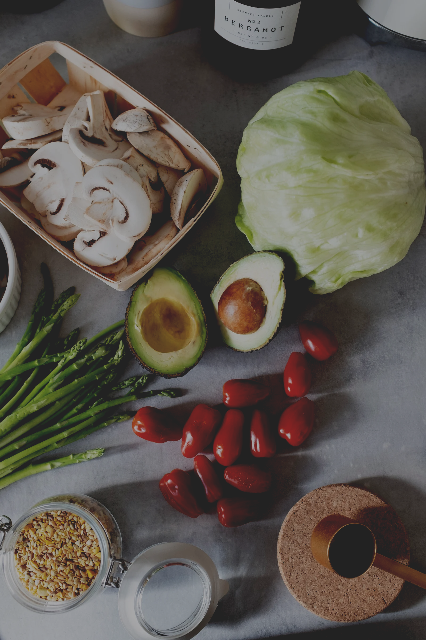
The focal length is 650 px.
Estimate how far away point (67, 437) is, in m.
0.572
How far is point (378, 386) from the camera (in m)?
0.591
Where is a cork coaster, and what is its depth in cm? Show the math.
Position in the image: (322, 579)
Endpoints: (334, 484), (347, 621)
Apparent span = √((347 - 334)² + (621 - 484)²) = 138 px
Physical span ≈ 12.1 cm
Distance from the camera = focal length · physical span / apparent span = 650 · 12.1 / 138 = 57.0 cm
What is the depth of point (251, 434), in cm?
57.3
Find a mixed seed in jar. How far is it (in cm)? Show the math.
Position in the image: (57, 555)
Endpoints: (54, 601), (61, 511)
Apparent span = √((61 - 54)² + (601 - 511)²) = 90 px
Physical span ≈ 7.7 cm
Distance from the camera = focal length · physical span / apparent span = 650 · 7.7 / 90 = 55.6 cm
